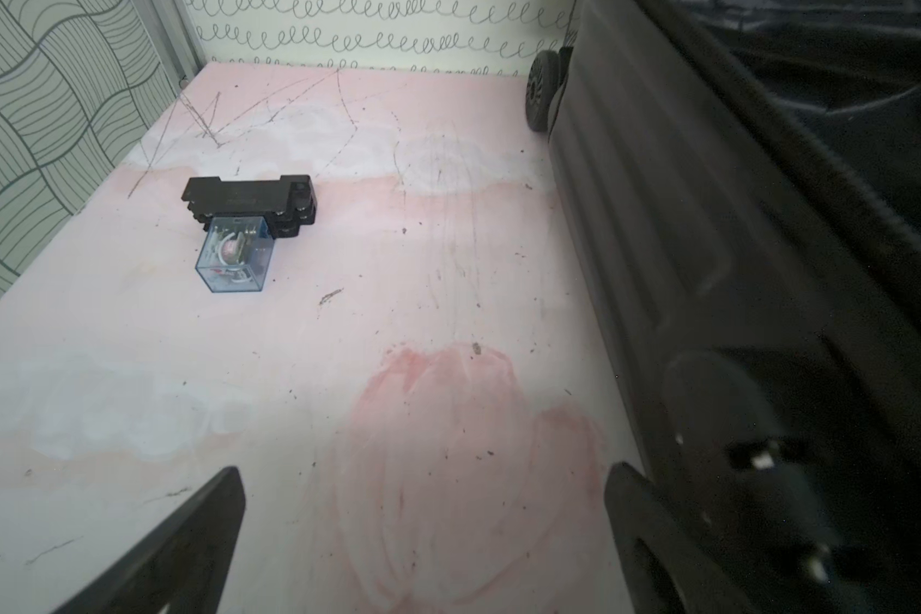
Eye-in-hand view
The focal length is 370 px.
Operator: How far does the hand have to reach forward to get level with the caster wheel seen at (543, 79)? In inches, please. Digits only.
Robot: 9.5
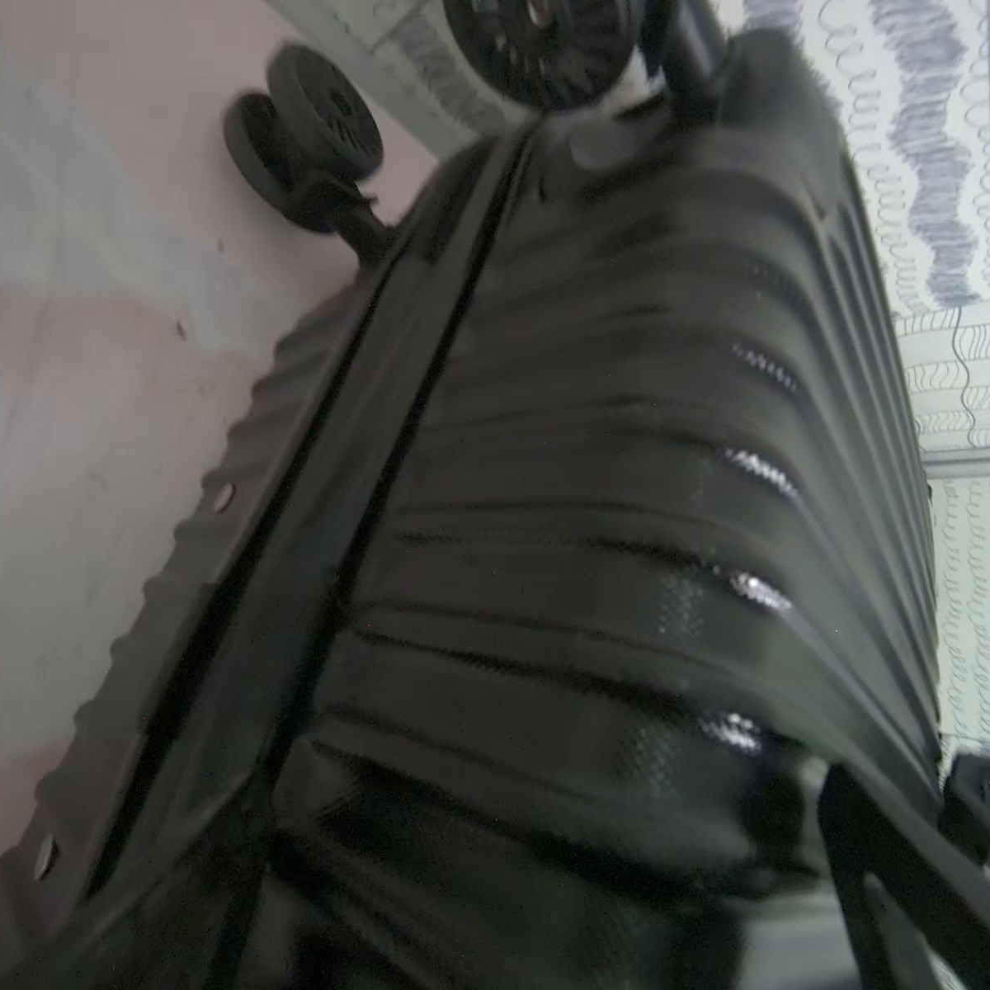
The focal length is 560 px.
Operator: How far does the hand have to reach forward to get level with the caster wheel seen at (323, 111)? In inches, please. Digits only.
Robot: 8.1
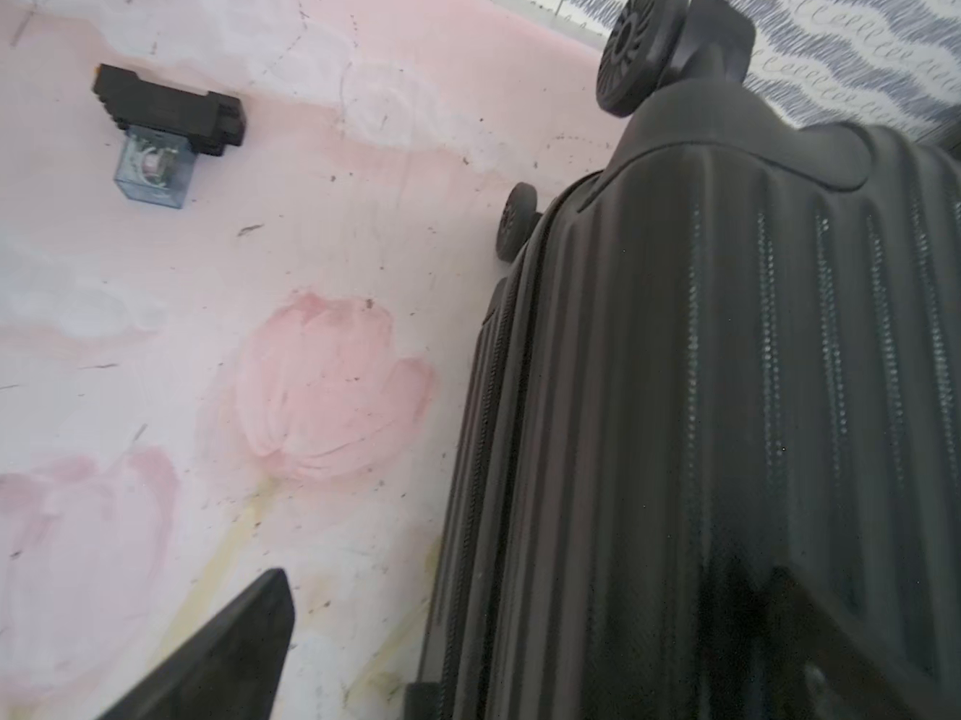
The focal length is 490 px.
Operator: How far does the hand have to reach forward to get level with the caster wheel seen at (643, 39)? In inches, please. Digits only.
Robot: 4.9
